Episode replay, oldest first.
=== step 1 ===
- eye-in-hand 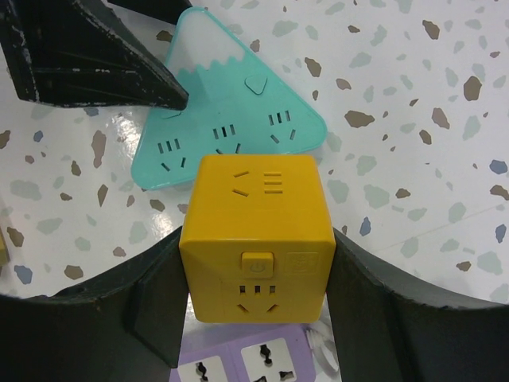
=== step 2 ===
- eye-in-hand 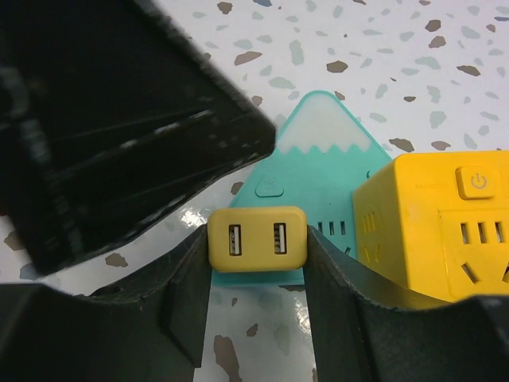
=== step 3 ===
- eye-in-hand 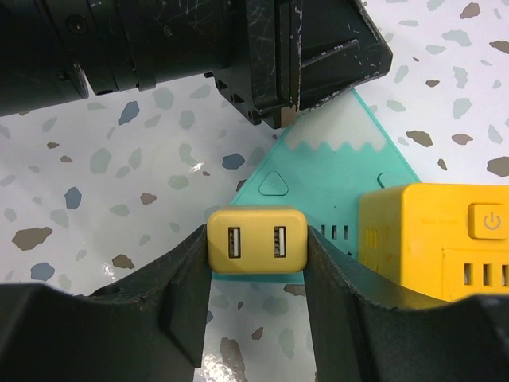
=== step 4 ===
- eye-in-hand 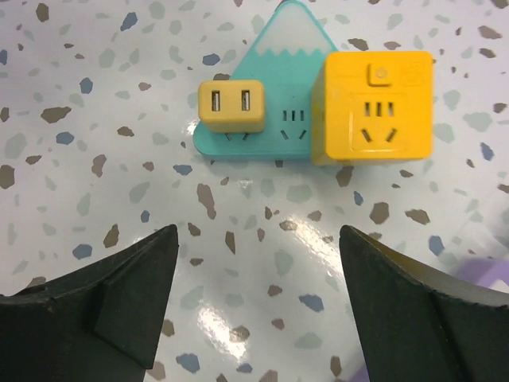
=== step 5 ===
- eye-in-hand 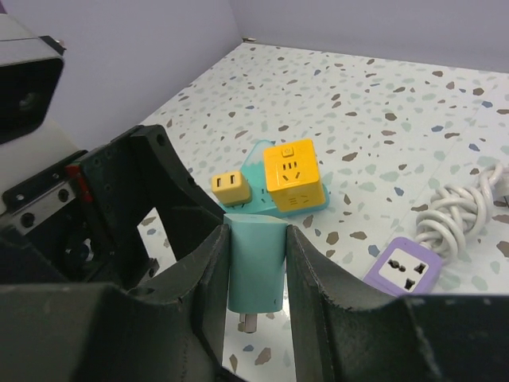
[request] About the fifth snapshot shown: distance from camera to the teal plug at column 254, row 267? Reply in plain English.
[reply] Approximately 12.8 cm.
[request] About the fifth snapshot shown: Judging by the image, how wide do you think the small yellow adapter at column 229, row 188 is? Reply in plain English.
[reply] Looks like 4.5 cm.
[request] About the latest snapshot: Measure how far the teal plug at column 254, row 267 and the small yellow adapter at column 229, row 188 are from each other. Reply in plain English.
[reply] ~25.4 cm
